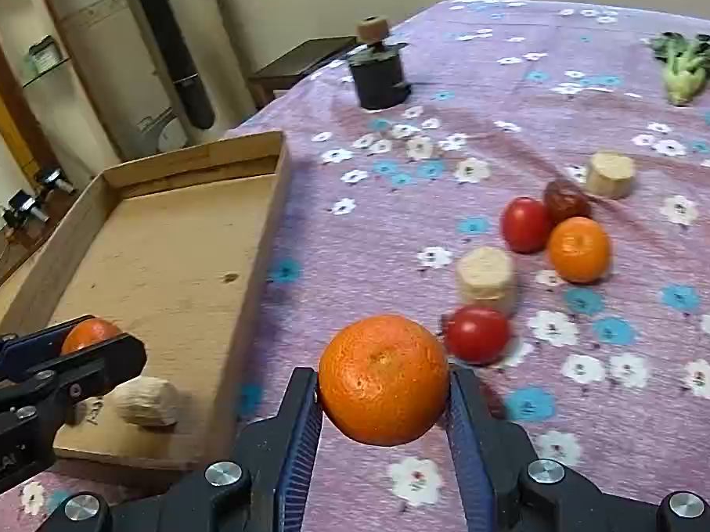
Operator: Which is further into the scene, the green vegetable at column 686, row 63 or the orange at column 382, row 370?
Robot: The green vegetable is the farther one.
Operator: What's the depth of the cardboard tray in this frame?
Robot: 37.0 cm, roughly.
Operator: What's the actual width across the orange at column 382, row 370?
Robot: Maybe 3.1 cm.
